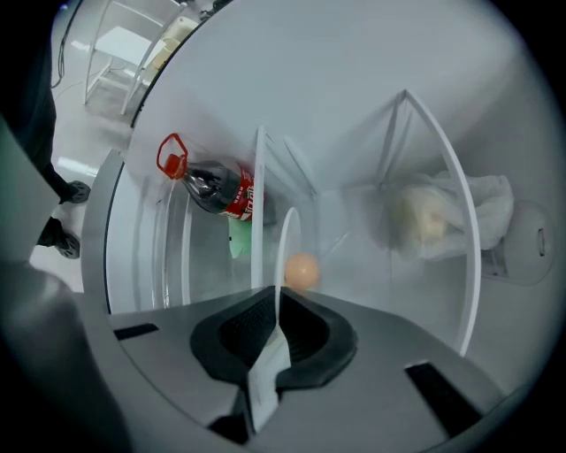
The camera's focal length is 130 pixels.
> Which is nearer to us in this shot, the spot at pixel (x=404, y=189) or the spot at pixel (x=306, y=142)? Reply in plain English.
Comparing the spot at pixel (x=404, y=189) with the spot at pixel (x=306, y=142), the nearer to the camera is the spot at pixel (x=306, y=142).
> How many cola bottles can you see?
Just one.
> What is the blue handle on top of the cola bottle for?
The handle is red, not blue; it looks like it's for carrying.
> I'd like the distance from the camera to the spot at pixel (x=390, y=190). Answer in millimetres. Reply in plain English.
Looking through the camera, the spot at pixel (x=390, y=190) is about 313 mm away.
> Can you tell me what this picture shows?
A wide-angle view past a dark gripper into what looks like an open fridge, with a cola bottle, a round tan object like an egg, and a whitish plastic bag inside, and part of a room with someone's legs visible at the left.
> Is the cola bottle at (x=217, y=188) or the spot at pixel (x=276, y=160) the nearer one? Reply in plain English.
Between the spot at pixel (x=276, y=160) and the cola bottle at (x=217, y=188), the nearer to the camera turns out to be the cola bottle at (x=217, y=188).
